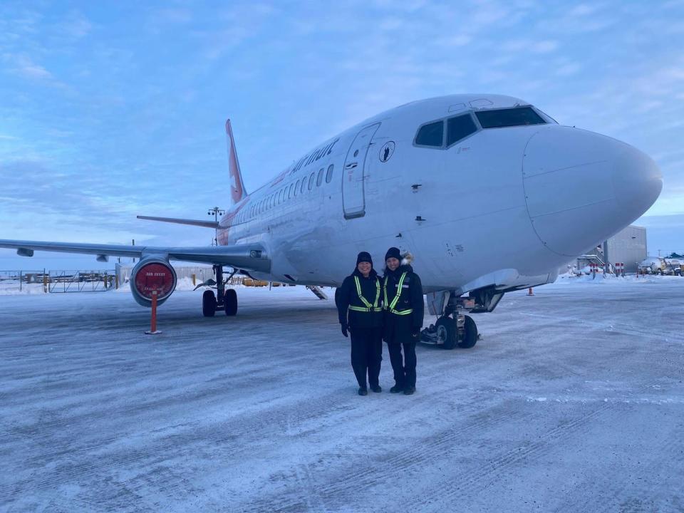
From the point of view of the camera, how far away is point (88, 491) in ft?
9.04

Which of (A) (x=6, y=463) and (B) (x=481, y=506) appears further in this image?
(A) (x=6, y=463)

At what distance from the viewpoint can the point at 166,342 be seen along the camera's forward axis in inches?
353

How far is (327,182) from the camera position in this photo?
366 inches

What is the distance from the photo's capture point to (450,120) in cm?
695

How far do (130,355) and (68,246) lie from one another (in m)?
7.74

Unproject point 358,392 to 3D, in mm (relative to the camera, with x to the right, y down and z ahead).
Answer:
(168, 1362, 4855)

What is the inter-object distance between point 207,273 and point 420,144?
49.2m

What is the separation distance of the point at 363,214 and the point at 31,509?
19.9ft

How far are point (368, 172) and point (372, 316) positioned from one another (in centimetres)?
360

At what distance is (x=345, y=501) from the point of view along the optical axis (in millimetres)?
2584

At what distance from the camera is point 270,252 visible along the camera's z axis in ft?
41.6

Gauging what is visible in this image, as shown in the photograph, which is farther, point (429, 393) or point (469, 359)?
point (469, 359)

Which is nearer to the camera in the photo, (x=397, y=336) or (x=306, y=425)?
(x=306, y=425)

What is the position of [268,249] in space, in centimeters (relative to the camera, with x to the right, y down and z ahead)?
(-192, -20, 1274)

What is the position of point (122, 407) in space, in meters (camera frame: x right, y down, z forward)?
(-2.06, 1.41, 4.54)

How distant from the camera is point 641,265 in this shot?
181ft

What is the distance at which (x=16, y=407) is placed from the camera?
461cm

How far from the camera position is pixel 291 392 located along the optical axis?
16.3ft

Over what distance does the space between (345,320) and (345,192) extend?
3.98 meters

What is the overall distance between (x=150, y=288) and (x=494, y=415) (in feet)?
28.7

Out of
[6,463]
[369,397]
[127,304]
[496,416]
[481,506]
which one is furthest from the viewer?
[127,304]

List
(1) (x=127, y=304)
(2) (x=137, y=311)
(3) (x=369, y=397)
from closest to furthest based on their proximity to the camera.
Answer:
1. (3) (x=369, y=397)
2. (2) (x=137, y=311)
3. (1) (x=127, y=304)
